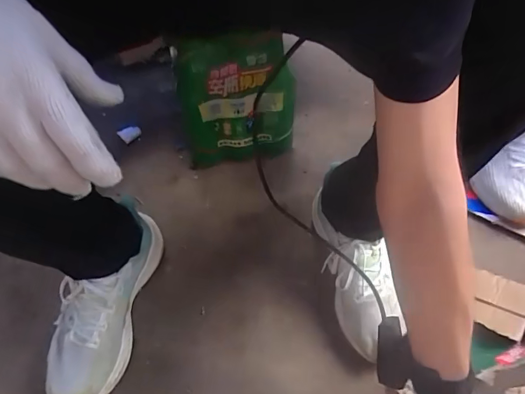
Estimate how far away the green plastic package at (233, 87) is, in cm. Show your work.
Opposite edges: (235, 33), (234, 160)
Real span ≈ 21.7 cm
Span in pixels = sqrt((235 - 234)^2 + (160 - 33)^2) = 127 px
Focal length ≈ 420 px
Distance from the camera = focal length * real span / span in pixels = 420 * 21.7 / 127 = 71.8 cm
